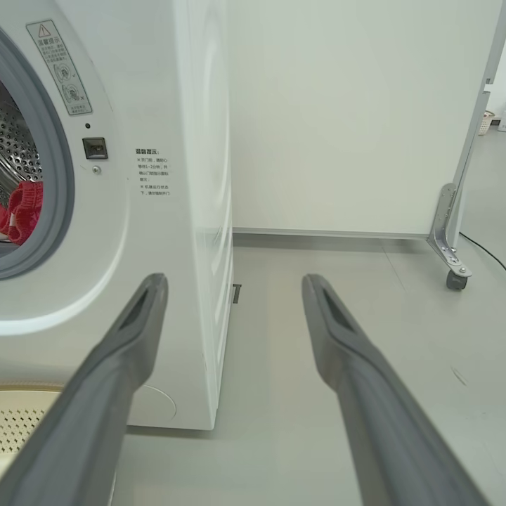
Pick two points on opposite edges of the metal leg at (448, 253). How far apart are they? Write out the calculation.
Actual size: about 25.2 cm
Edge pixels: (439, 198), (454, 289)
Size in the image = sqrt((454 - 439)^2 + (289 - 198)^2) = 92 px
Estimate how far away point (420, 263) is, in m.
0.994
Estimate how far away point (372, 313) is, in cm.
81.4
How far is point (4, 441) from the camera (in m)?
0.524
